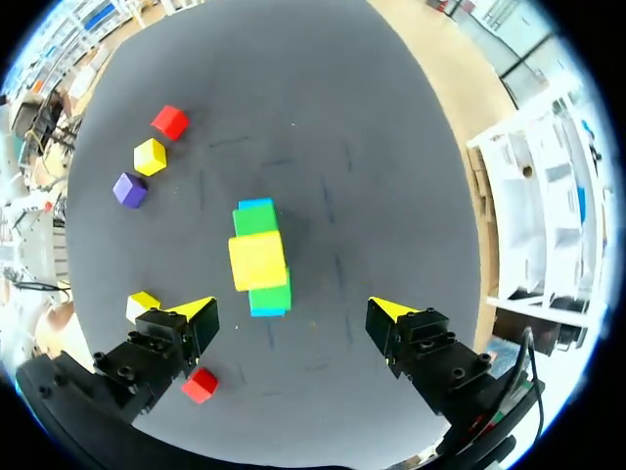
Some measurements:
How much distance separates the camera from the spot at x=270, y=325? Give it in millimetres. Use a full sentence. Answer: The spot at x=270, y=325 appears at a camera distance of 197mm.
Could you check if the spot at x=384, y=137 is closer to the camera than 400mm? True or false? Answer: True.
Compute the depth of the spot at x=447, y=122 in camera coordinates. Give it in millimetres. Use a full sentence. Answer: Measured from the camera, the spot at x=447, y=122 is 220mm away.
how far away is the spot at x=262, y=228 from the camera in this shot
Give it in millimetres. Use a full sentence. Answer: From where the picture was taken, the spot at x=262, y=228 is about 146mm away.
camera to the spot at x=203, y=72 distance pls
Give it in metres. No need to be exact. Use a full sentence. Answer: The spot at x=203, y=72 appears at a camera distance of 0.21m.
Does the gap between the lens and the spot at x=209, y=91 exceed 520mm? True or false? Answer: False.
